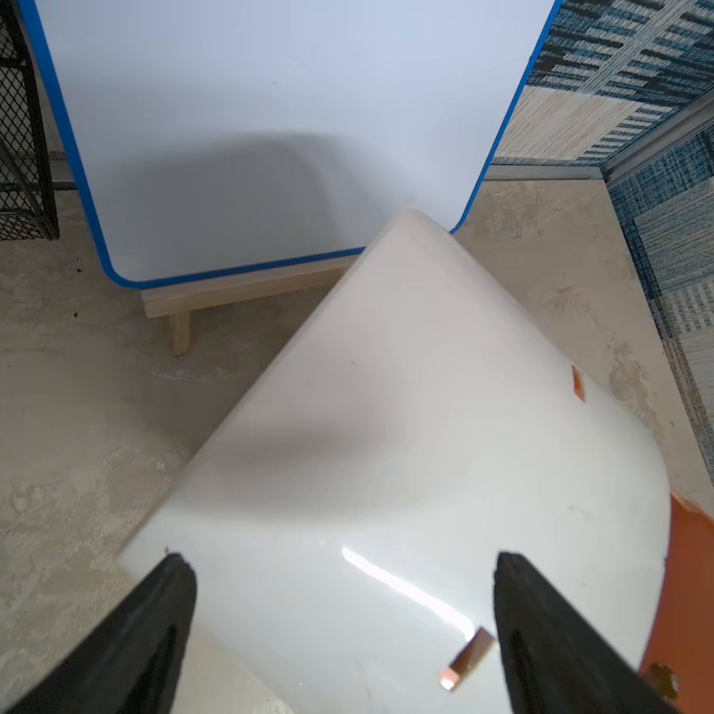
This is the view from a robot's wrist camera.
For the jaws to point directly at the whiteboard near (257, 125), the camera frame direction is up.
The TCP must translate sideways to align with the whiteboard near (257, 125), by 53 millimeters left.
Measured along the approach axis, the fingertips are short of the whiteboard near (257, 125) by 190 millimeters.
